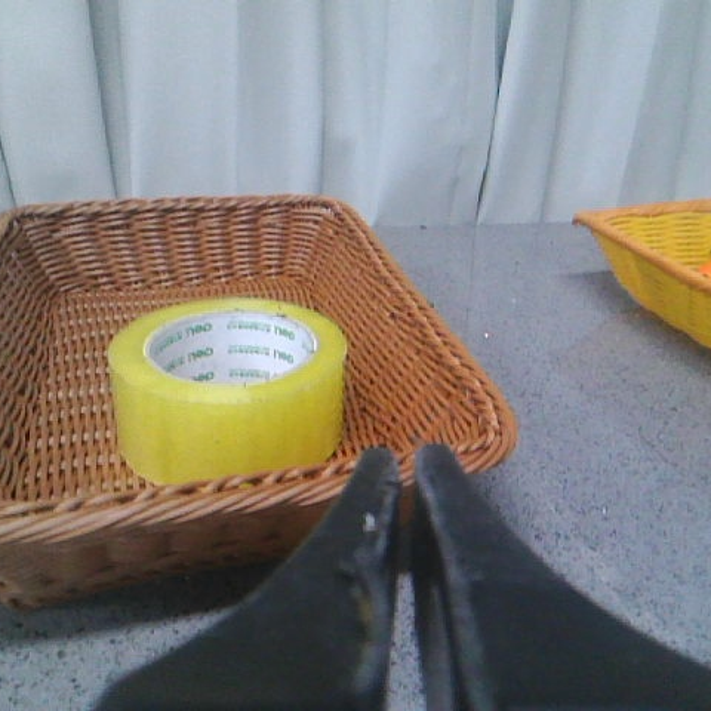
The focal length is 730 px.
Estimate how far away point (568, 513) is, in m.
0.364
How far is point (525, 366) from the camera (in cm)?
49.5
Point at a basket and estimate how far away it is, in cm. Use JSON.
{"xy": [39, 511], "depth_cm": 24.0}
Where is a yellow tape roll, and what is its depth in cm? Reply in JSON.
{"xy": [190, 422], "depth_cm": 31.2}
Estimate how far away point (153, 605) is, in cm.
29.4
